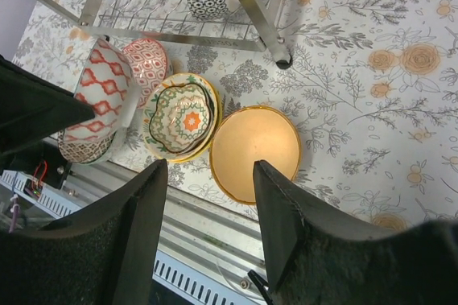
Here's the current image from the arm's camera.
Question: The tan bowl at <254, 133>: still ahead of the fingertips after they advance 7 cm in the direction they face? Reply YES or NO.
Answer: YES.

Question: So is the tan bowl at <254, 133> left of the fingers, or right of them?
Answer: Right.

